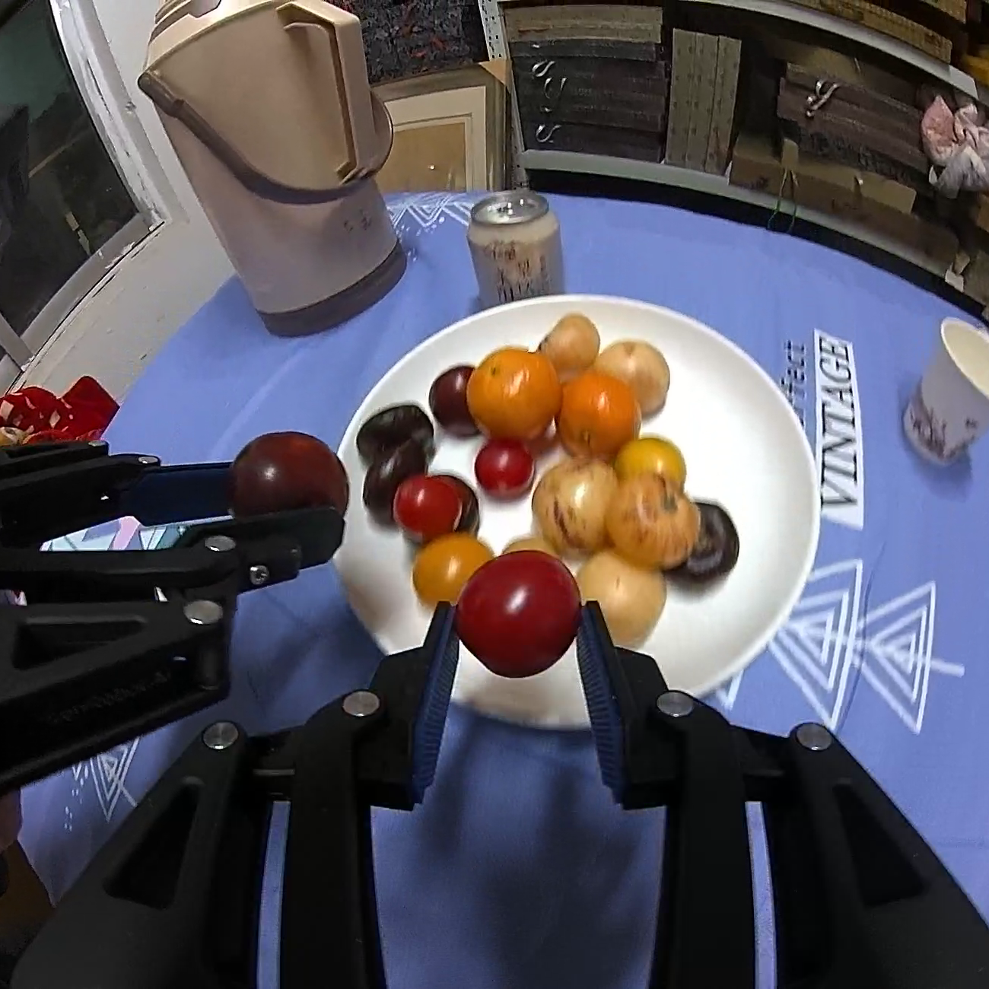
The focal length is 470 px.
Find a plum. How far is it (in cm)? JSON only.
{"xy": [289, 476], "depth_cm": 12.7}
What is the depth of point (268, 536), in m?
0.11
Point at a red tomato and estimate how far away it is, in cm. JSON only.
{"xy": [519, 613], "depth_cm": 10.9}
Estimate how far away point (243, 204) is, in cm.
25.7
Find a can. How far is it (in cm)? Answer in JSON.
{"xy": [516, 244], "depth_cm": 27.2}
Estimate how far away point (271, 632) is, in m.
0.24
